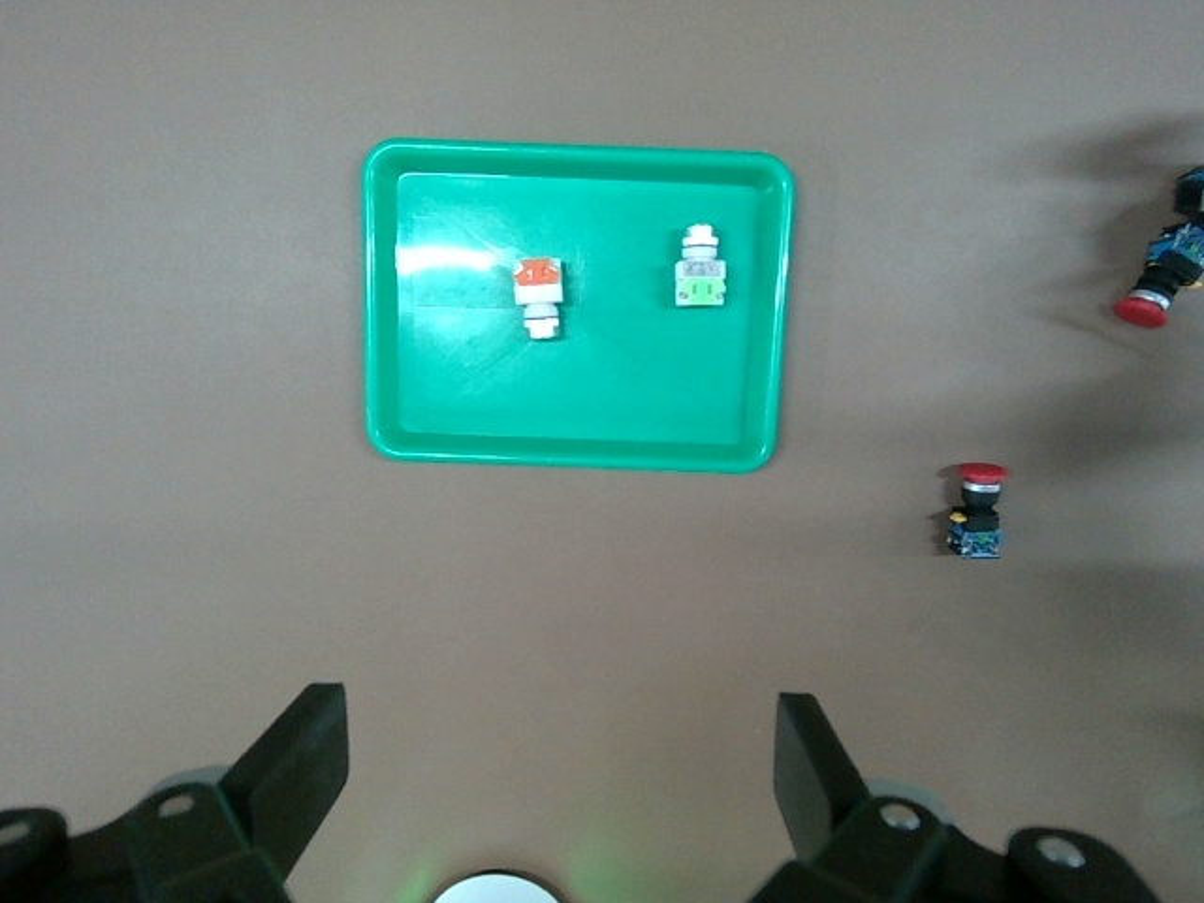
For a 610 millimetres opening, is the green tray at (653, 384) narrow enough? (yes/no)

Yes

